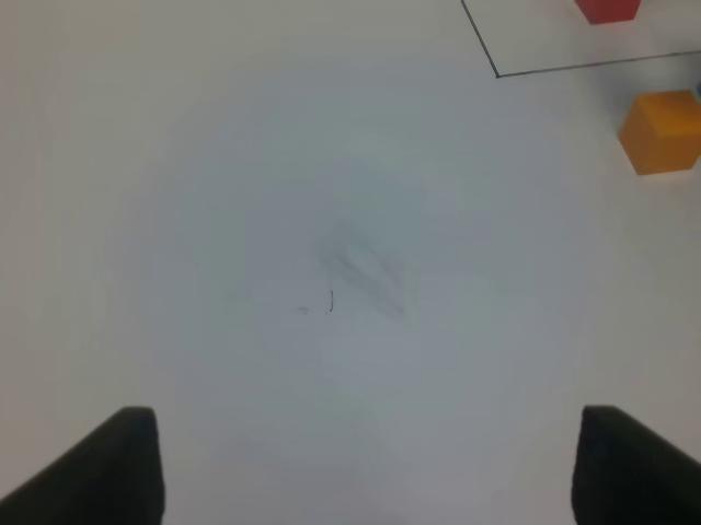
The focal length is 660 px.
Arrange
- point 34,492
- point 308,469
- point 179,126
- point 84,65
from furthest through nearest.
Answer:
point 84,65 → point 179,126 → point 308,469 → point 34,492

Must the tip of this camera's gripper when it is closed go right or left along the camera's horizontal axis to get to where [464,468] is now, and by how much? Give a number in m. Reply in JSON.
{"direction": "right", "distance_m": 0.054}

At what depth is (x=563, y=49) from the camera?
0.545m

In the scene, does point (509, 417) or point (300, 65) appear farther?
point (300, 65)

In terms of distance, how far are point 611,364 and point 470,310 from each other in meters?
0.086

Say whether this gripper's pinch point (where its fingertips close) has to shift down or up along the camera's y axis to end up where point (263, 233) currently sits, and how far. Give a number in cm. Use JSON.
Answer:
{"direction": "up", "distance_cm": 5.2}

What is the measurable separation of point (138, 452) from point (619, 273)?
374 mm

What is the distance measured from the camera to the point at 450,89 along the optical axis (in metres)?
0.517

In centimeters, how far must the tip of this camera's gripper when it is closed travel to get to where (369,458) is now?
24.2

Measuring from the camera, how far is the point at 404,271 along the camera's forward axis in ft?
1.380

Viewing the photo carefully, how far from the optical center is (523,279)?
419mm

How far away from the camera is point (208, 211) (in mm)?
446

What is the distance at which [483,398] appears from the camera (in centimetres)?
37.4

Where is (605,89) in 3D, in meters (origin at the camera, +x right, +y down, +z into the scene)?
(0.192, -0.138, 0.518)

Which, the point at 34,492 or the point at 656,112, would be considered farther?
the point at 656,112

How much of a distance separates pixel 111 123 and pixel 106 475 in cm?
44.0

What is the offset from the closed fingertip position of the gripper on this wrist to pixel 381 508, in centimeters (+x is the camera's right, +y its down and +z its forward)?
(1.0, 9.3, 21.7)

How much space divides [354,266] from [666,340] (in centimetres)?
19.2

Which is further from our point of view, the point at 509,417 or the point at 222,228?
the point at 222,228

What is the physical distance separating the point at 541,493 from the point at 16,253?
0.344 meters

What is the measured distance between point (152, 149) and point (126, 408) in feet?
0.641

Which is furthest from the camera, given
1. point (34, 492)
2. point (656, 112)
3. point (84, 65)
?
point (84, 65)

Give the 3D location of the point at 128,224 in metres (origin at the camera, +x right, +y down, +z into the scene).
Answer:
(-0.149, -0.028, 0.439)

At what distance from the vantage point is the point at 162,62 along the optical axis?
1.731ft

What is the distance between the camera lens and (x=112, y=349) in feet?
1.273

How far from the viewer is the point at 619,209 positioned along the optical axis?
0.452 metres

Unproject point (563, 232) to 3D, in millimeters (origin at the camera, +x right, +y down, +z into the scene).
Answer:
(137, -23, 440)
